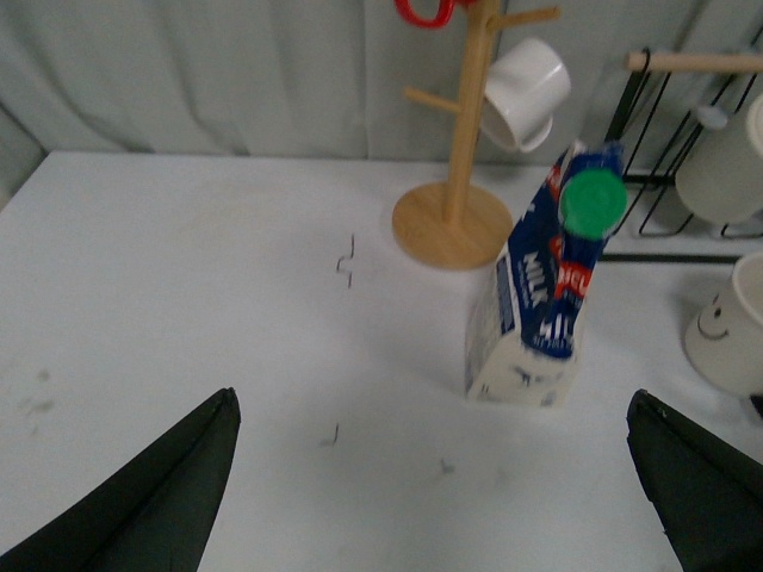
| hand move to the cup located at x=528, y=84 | right by 0.11m / up by 0.02m / forward by 0.34m |
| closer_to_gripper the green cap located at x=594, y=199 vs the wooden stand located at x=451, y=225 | the green cap |
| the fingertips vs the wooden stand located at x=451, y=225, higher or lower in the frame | lower |
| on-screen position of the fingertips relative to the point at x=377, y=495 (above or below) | above |
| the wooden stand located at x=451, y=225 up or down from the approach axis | down |
